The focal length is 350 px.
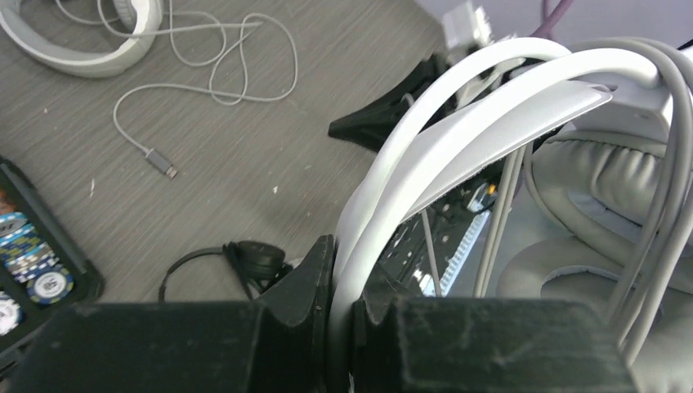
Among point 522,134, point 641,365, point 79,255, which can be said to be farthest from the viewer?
point 79,255

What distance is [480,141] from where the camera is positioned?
10.3 cm

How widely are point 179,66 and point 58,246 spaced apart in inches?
12.05

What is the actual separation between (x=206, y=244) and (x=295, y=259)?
128mm

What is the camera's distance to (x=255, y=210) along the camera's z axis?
0.526 meters

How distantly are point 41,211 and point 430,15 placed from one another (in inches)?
29.49

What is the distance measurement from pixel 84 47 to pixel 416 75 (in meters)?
0.491

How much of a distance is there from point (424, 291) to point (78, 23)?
26.13 inches

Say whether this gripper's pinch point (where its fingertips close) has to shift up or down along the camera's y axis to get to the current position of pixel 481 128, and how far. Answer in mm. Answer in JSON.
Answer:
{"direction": "up", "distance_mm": 35}

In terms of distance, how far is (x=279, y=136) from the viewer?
22.35 inches

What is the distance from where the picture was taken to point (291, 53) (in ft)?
2.012

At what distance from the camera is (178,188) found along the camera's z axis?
49.9 cm

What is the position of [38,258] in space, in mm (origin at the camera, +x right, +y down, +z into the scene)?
(-333, 64, 377)

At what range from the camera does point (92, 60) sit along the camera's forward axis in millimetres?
459

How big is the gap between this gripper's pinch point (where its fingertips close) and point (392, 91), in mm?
238

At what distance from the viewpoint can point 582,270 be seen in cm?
19.1

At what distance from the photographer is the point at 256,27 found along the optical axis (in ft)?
1.982

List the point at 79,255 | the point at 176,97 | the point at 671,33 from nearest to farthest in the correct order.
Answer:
the point at 79,255 < the point at 176,97 < the point at 671,33

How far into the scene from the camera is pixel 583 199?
0.171 m

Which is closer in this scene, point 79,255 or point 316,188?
point 79,255

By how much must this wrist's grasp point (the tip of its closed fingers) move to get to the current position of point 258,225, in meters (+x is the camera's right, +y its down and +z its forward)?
(-0.127, 0.022, 0.372)

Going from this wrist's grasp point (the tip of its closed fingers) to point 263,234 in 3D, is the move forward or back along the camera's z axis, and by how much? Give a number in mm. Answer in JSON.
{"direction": "forward", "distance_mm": 371}

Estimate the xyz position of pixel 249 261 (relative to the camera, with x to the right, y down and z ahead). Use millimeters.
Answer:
(-123, 80, 448)

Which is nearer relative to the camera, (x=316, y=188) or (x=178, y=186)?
(x=178, y=186)

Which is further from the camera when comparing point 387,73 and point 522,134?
point 387,73

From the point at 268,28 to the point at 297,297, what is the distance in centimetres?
63.2

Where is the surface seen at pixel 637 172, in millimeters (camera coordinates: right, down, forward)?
(115, -10, 138)
